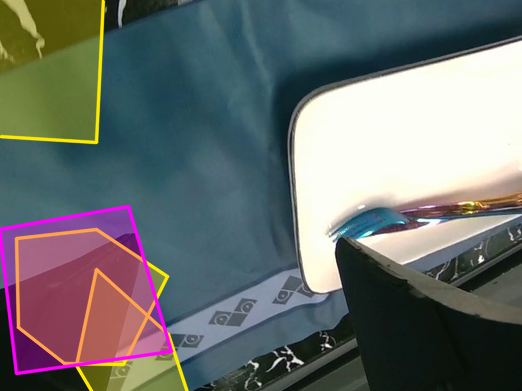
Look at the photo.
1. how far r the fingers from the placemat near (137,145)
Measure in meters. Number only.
0.086
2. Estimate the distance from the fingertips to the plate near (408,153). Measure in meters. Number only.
0.163
